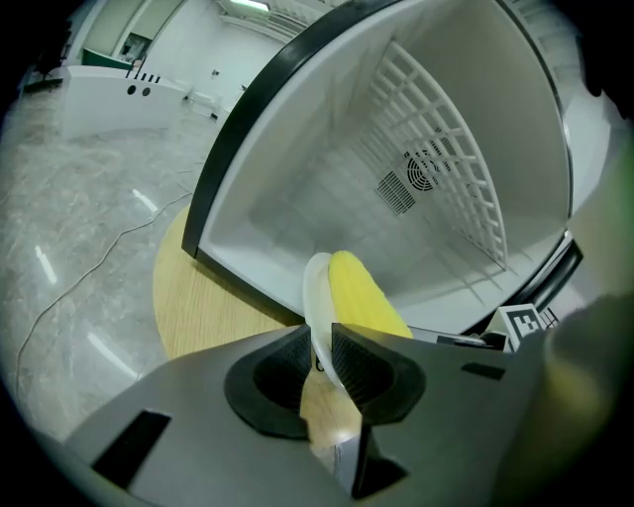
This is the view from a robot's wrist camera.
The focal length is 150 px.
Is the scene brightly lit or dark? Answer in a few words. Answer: Brightly lit
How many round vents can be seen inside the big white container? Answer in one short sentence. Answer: There is one round vent.
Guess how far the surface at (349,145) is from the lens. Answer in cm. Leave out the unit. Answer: 24.0
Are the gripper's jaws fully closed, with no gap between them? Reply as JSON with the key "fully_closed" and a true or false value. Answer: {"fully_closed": false}
